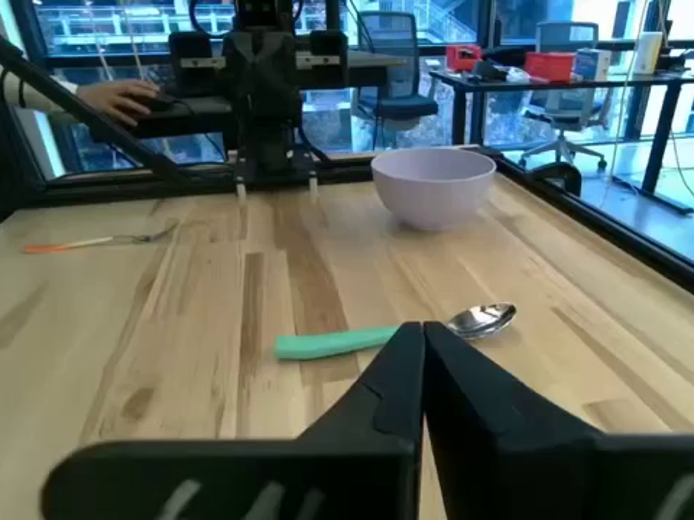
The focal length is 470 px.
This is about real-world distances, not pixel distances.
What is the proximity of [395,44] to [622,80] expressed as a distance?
153.5 cm

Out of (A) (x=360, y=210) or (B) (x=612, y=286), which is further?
(A) (x=360, y=210)

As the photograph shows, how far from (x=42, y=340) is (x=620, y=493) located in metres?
0.46

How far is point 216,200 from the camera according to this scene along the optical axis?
0.69 meters

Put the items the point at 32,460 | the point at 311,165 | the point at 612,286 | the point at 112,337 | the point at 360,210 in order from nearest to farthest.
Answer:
the point at 32,460 → the point at 112,337 → the point at 612,286 → the point at 360,210 → the point at 311,165

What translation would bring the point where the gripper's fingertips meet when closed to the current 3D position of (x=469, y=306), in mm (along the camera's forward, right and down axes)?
(307, 92, 23)

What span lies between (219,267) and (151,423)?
0.715ft

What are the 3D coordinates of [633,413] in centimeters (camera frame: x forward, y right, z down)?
(29.3, 18.9, 10.1)

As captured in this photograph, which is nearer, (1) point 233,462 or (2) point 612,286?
(1) point 233,462

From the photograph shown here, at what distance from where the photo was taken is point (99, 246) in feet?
1.86

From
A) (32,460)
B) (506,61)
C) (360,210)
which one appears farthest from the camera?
(506,61)

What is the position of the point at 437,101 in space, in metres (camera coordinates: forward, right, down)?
(3.170, 0.623, -1.083)

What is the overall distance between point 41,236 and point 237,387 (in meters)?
0.42

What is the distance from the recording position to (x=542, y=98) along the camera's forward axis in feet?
10.67

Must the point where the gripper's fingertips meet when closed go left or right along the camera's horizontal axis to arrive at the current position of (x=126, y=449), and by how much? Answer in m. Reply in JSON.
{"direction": "left", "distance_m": 0.035}

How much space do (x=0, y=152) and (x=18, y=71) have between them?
11.1cm

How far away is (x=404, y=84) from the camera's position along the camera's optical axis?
10.847 feet

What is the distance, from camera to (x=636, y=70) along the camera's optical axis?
2611 mm

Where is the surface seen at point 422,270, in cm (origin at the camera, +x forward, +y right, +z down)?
(48.0, 7.9, 1.1)

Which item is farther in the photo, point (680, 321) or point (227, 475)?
point (680, 321)

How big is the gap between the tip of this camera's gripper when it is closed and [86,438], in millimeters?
280

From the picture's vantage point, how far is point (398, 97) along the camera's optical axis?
125.49 inches

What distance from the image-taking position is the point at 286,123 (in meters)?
0.71

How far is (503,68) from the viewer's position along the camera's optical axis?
101.10 inches

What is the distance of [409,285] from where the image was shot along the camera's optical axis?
454mm

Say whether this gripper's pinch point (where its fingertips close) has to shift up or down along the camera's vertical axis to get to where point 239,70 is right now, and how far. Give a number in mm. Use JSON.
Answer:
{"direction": "up", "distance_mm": 229}

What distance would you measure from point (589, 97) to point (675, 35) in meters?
1.29
